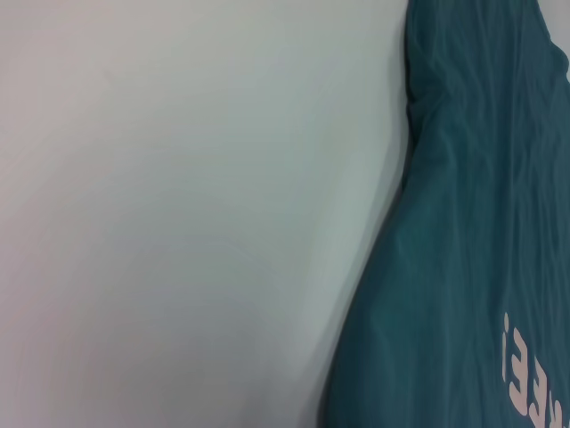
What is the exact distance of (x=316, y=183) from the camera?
0.735 feet

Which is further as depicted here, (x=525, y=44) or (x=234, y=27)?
(x=525, y=44)

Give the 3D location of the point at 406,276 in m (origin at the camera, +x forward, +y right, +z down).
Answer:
(0.258, 0.060, 0.028)

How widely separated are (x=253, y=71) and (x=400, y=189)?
115 mm

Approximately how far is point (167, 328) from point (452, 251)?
198mm

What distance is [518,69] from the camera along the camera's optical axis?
513 millimetres

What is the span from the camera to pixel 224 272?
0.17m

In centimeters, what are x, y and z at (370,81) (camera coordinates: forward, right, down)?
(28.1, 4.7, -7.0)

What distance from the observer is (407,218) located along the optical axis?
0.888 feet

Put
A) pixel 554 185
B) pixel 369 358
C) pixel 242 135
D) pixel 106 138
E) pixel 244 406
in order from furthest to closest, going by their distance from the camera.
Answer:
1. pixel 554 185
2. pixel 369 358
3. pixel 242 135
4. pixel 244 406
5. pixel 106 138

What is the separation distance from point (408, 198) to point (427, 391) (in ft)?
0.31

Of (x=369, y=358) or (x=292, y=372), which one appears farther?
(x=369, y=358)

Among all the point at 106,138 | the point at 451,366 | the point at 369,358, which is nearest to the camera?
the point at 106,138

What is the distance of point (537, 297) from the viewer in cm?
42.8

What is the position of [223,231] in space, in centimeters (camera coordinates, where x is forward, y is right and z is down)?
(17.7, -1.8, 0.4)

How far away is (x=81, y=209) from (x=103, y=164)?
0.048ft

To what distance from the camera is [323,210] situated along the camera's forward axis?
8.84 inches

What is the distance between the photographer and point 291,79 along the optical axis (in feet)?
0.73

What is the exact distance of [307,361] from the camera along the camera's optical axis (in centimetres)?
19.9

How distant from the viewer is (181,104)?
17.2 cm

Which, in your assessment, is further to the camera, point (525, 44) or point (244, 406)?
point (525, 44)

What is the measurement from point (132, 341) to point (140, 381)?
1.1 cm

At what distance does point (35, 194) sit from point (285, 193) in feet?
0.32
